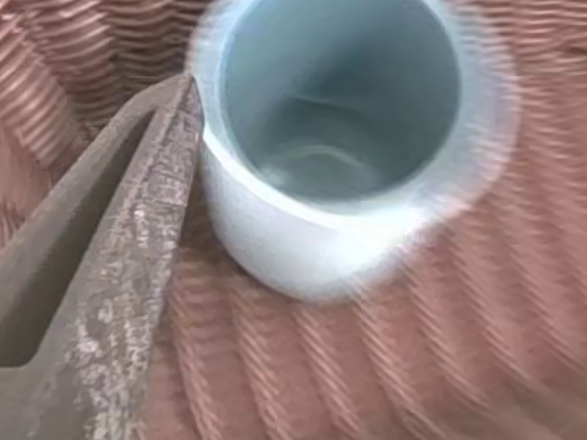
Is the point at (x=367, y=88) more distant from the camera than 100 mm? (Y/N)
Y.

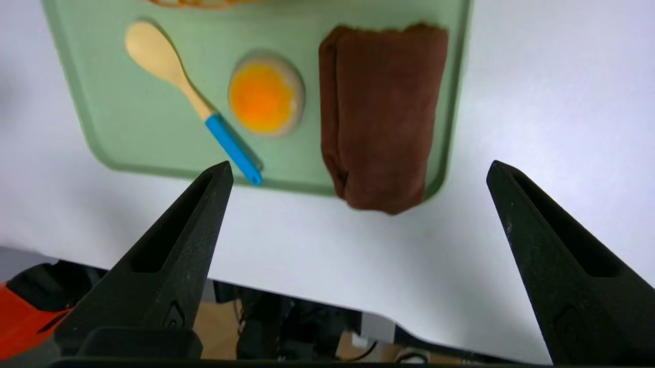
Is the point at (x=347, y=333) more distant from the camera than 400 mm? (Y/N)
Y.

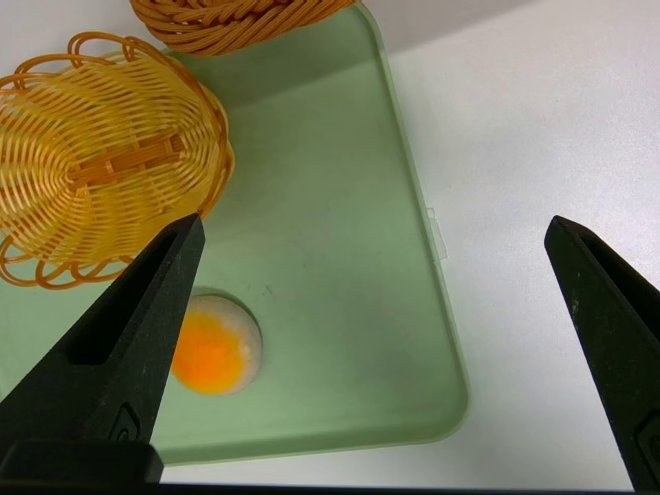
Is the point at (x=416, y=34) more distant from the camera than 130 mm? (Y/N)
Y.

